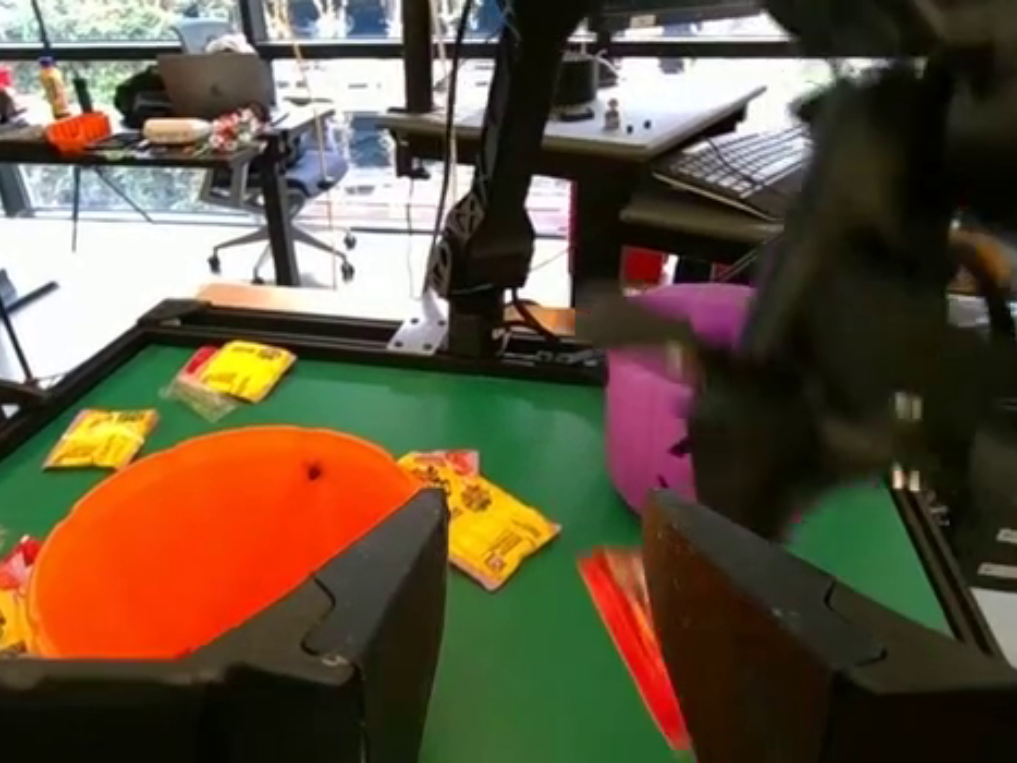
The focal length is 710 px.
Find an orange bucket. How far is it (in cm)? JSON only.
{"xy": [199, 535], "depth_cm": 37.7}
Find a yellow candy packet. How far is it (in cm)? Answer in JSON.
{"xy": [499, 530], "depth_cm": 49.5}
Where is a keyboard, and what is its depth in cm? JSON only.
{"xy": [741, 166], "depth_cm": 96.5}
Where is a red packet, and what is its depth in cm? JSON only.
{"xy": [610, 567], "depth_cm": 47.5}
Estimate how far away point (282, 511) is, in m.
0.390
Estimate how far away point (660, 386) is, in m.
0.420
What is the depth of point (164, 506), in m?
0.363
